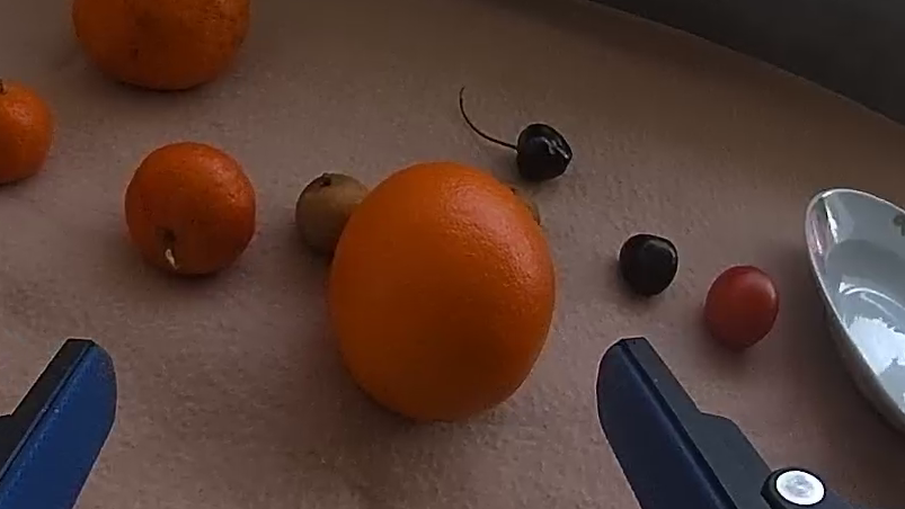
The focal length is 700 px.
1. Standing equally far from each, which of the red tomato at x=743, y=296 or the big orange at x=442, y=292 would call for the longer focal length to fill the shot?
the red tomato
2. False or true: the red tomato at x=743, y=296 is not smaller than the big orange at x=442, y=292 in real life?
false
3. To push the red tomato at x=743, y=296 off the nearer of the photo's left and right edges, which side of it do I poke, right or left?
left
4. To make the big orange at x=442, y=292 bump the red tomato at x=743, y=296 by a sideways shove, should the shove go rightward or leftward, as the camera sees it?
rightward
